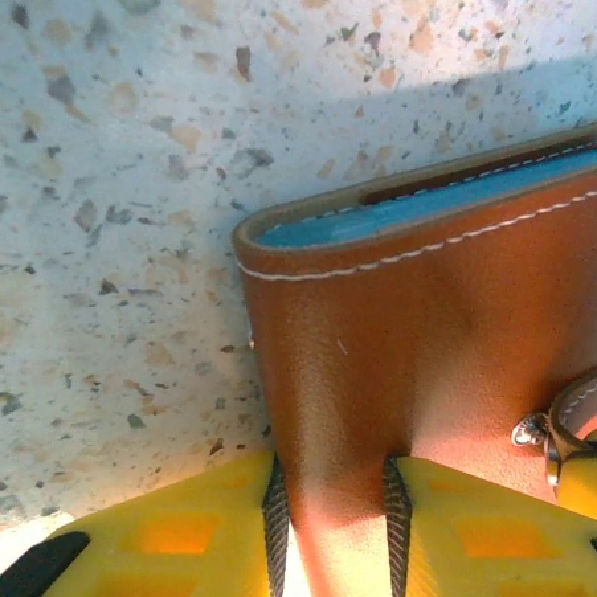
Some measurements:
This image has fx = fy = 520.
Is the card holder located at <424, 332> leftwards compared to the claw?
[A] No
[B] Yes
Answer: A
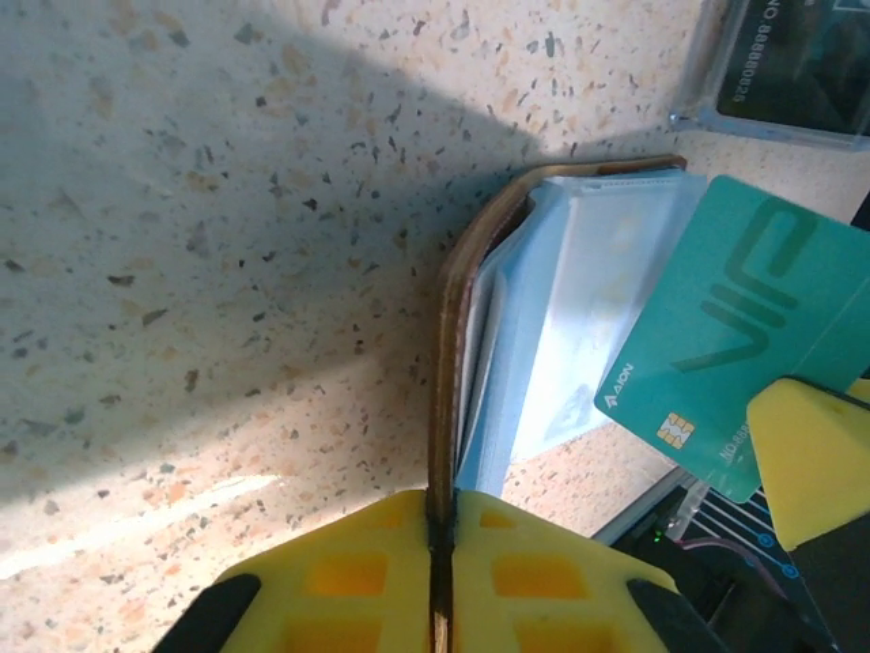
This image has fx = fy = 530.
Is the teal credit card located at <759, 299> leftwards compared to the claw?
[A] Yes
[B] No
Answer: B
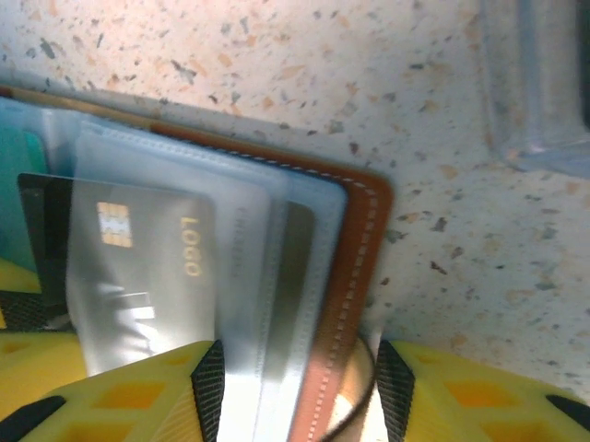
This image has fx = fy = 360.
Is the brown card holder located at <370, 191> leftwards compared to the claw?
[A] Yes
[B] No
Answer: B
